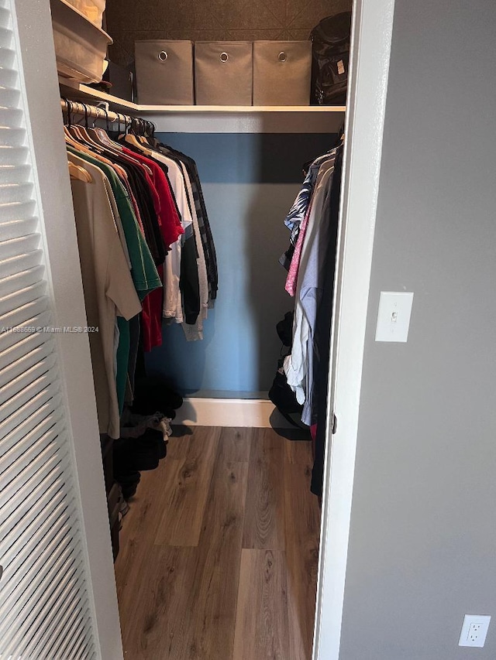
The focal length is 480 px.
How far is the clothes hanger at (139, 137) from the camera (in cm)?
203.3
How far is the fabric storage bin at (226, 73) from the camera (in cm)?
213.5
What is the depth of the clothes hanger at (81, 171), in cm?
139.5
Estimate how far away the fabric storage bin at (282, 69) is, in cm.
212.1
